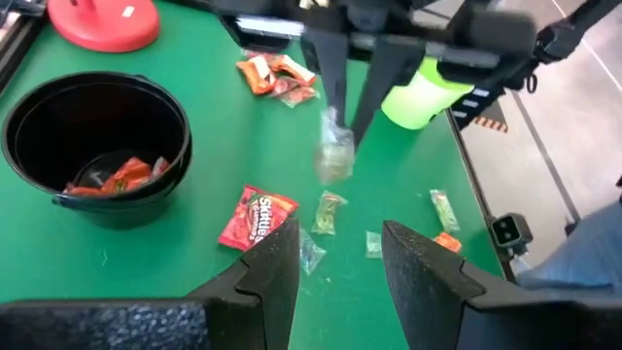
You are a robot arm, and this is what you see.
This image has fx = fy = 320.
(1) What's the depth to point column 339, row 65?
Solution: It's roughly 19.0 centimeters from the lens.
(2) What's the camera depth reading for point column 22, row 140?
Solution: About 27.5 centimeters.
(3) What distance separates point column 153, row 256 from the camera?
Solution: Around 35.2 centimeters.
